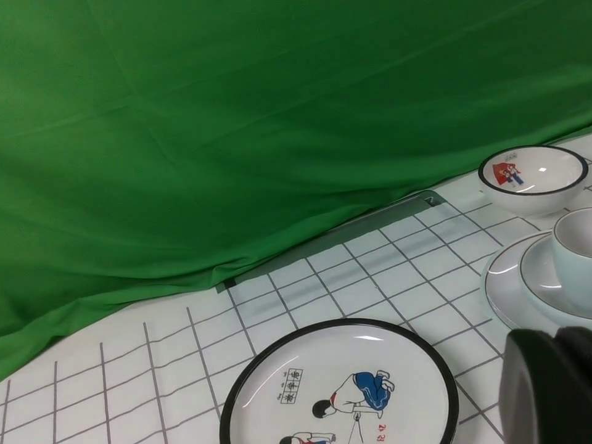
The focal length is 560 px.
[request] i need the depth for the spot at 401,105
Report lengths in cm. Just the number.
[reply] 65.0
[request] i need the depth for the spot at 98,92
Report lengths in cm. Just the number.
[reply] 53.4
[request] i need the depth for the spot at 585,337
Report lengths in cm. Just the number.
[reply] 10.3
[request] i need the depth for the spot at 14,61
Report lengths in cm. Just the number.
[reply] 50.2
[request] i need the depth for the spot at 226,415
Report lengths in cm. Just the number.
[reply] 44.7
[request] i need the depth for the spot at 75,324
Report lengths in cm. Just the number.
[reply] 61.7
